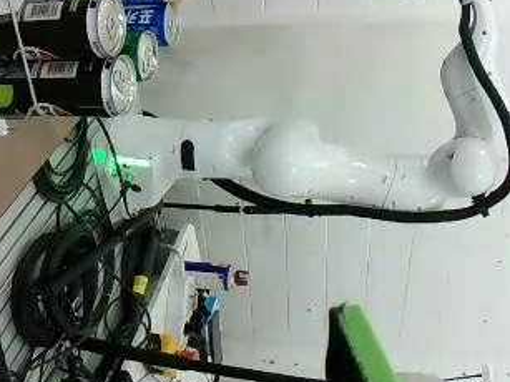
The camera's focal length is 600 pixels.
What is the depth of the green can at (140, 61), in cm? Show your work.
Actual size ≈ 4.6 cm
Endpoints: (140, 32), (140, 80)
Apparent size = 80 - 32 = 48 px
Depth = focal length * actual size / apparent size = 600 * 4.6 / 48 = 57.5 cm
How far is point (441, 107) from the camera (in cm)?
203.7
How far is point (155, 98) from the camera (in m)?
2.413
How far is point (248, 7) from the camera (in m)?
2.131
